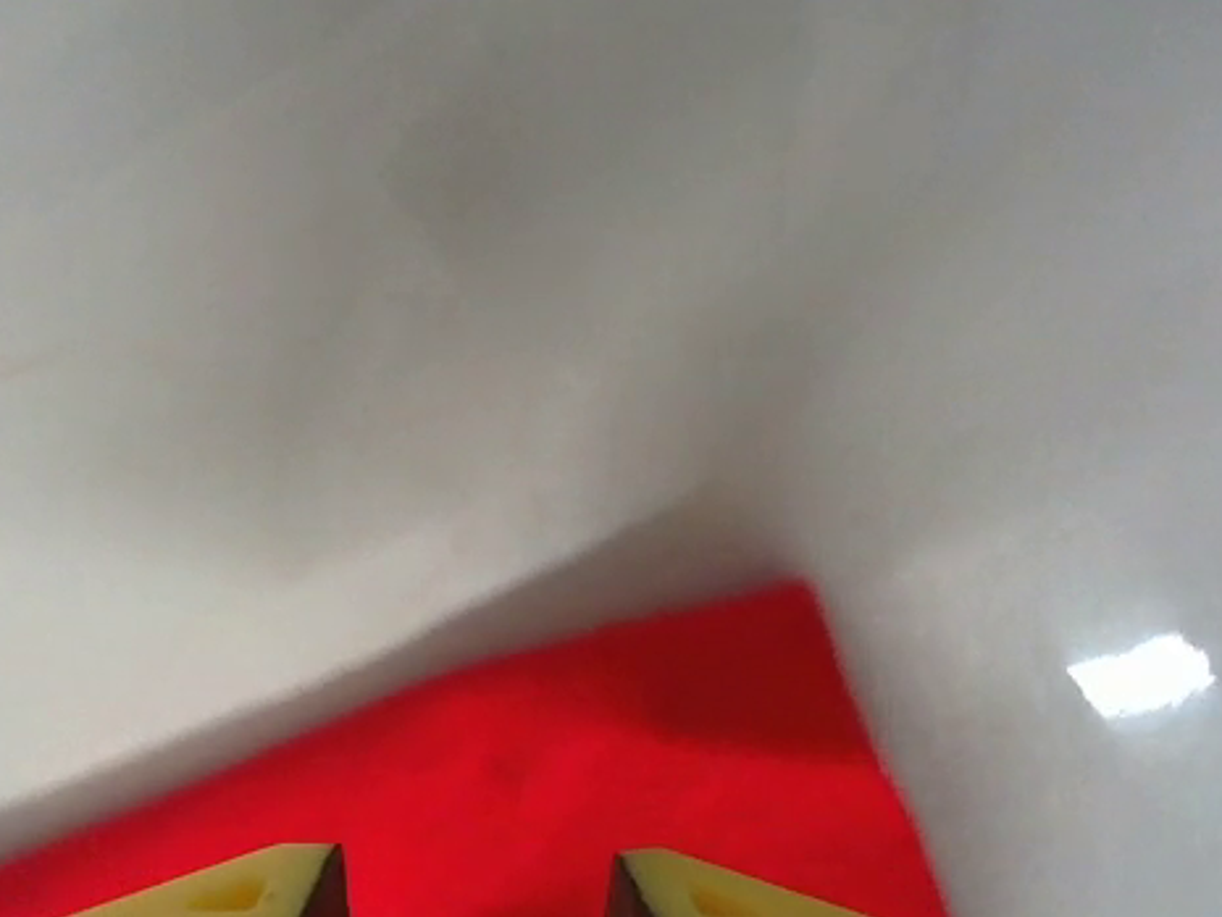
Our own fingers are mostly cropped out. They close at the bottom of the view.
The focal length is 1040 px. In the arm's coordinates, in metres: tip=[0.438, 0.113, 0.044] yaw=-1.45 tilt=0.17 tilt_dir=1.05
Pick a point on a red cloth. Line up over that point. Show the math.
Red cloth: pixel (482, 792)
Spot straight below the gripper: (505, 759)
Gap right in the picture ≈ -0.003 m
Gap up in the picture ≈ -0.005 m
Picture right, in the arm's axes = (cos(yaw), sin(yaw)) = (cos(-1.45), sin(-1.45)) = (0.121, -0.993)
Picture up, in the arm's axes = (-sin(yaw), cos(yaw)) = (0.993, 0.121)
Move = gap right × picture right + gap up × picture up = -0.003 × (0.121, -0.993) + (-0.005) × (0.993, 0.121) = (-0.005, 0.002) m
Goal = tip + move = (0.438, 0.113) + (-0.005, 0.002) = (0.433, 0.115) m
Length of the move = √((-0.005)² + 0.002²) = 0.005 m
Already lined up (within 0.02 m)? 0.005 < 0.02, so yes
